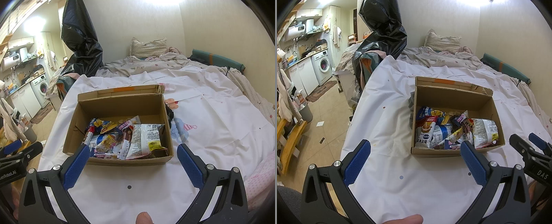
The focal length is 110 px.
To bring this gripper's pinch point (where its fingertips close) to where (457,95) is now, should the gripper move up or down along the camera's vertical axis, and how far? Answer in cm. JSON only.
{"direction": "up", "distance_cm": 8.3}

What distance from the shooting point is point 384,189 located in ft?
0.667

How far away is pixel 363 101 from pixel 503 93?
36.63 inches

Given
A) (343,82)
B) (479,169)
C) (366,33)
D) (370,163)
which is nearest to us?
(479,169)

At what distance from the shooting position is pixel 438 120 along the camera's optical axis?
0.318m

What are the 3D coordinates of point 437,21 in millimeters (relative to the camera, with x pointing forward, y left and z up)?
(1186, -343, 1373)

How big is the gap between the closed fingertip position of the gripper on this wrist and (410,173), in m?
0.173

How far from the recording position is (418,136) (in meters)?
0.303

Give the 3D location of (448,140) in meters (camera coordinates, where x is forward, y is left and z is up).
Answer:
(0.253, -0.085, -0.075)

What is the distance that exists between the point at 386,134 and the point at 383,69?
0.359 meters

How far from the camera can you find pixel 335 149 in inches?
28.97

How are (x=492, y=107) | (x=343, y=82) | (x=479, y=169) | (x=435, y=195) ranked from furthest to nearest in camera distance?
(x=343, y=82)
(x=492, y=107)
(x=435, y=195)
(x=479, y=169)

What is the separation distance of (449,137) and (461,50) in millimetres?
1570

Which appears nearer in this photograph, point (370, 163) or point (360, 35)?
point (370, 163)

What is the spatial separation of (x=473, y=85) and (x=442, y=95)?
25.2 cm

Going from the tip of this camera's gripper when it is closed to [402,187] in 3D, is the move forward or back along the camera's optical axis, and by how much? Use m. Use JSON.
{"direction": "forward", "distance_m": 0.083}

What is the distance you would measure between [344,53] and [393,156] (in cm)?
88.1

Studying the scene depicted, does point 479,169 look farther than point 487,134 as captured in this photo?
No

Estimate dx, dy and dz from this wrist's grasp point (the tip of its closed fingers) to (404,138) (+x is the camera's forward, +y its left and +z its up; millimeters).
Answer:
(203, 34, -56)

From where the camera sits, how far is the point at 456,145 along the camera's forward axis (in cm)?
24.5

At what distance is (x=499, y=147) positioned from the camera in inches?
11.32

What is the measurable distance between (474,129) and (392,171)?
263 mm

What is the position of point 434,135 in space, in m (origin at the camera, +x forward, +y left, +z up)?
(0.279, -0.053, -0.067)

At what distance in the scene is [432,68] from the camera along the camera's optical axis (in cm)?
86.9

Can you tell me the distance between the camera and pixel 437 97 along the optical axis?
34.4 cm

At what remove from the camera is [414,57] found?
95.4 cm
